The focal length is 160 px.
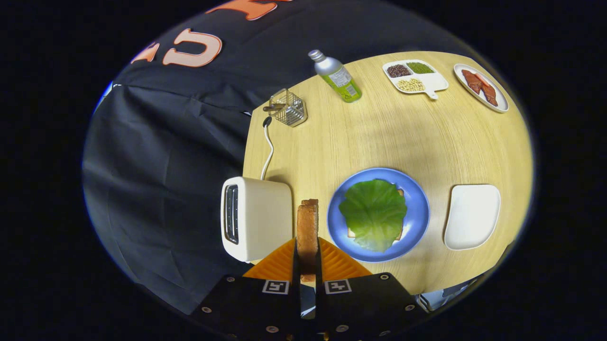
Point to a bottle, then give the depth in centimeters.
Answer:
(338, 78), 26.5 centimeters

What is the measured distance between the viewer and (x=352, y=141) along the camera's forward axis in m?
0.350

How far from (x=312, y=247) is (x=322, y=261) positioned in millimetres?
18

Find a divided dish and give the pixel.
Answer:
(438, 85)

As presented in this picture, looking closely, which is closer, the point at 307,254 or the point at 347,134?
the point at 307,254

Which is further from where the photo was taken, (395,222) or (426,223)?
(395,222)

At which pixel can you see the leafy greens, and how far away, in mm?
[374, 213], 262 mm

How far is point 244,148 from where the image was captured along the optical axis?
0.959 m

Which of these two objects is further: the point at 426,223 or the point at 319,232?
the point at 319,232

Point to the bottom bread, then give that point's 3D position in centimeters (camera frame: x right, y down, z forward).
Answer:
[401,192], at (16.9, 3.4, 24.5)

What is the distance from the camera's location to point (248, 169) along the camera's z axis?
0.608 m

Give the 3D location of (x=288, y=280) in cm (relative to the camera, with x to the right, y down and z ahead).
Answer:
(-1.2, 7.2, 7.3)

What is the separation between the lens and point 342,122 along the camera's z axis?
37.5cm

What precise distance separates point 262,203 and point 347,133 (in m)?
0.275

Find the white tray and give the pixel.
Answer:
(472, 215)

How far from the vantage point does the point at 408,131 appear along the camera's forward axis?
26.8cm

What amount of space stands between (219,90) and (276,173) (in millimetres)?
743

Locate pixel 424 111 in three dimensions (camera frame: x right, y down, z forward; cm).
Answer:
(25.7, -16.6, 24.3)

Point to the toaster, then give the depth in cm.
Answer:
[256, 218], 30.4 cm

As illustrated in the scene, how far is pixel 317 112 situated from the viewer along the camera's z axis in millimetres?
431

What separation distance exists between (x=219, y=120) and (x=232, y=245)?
871 millimetres

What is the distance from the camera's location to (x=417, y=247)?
0.709 feet

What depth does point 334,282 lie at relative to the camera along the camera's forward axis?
66 millimetres
